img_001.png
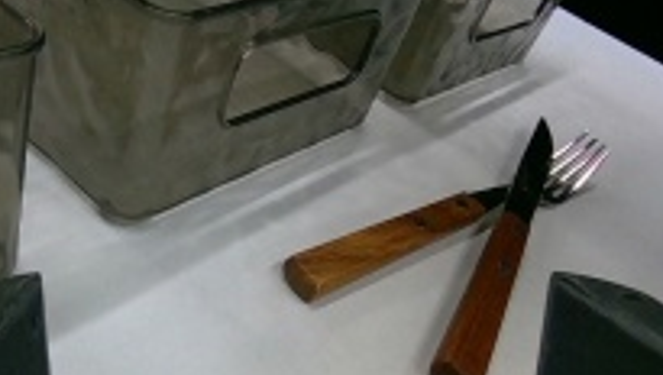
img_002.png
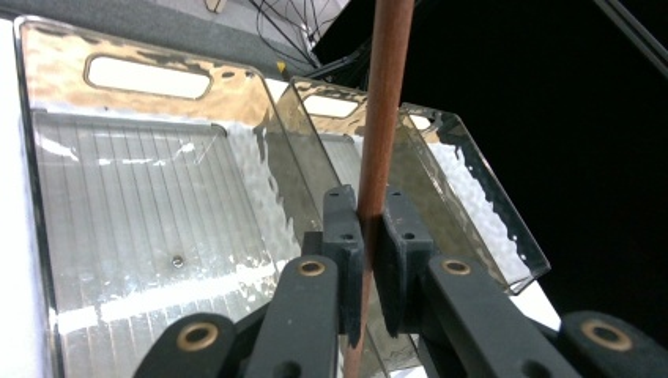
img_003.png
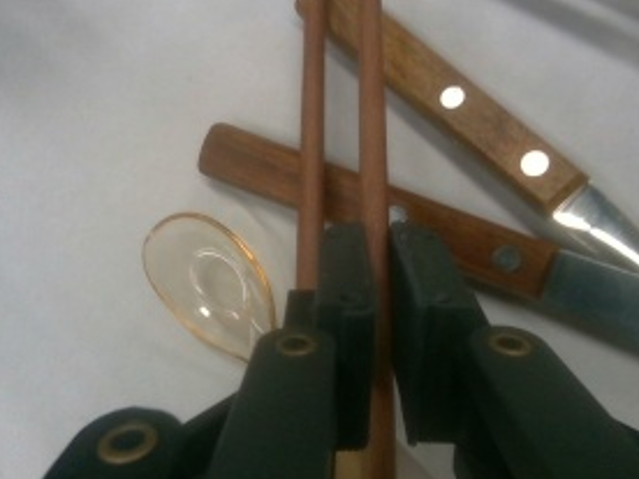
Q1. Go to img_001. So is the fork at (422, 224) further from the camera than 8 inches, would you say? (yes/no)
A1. Yes

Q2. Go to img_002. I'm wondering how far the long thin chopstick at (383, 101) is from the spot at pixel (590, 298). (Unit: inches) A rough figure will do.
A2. 53 inches

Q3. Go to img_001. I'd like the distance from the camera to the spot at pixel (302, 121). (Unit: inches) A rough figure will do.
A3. 11 inches

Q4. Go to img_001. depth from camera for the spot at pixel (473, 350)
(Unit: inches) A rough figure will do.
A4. 9 inches

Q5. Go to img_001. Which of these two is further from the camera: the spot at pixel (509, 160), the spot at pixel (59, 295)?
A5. The spot at pixel (509, 160)

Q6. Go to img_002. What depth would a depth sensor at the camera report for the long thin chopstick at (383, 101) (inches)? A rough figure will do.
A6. 3 inches

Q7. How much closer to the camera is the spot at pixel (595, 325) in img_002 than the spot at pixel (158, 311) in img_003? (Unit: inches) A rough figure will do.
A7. 4 inches

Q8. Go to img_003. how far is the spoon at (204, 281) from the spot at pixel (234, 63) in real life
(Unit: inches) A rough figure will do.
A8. 3 inches

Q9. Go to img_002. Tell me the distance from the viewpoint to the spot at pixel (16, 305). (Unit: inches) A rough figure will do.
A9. 7 inches

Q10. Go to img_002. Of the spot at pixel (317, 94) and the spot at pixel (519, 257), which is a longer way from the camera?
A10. The spot at pixel (519, 257)

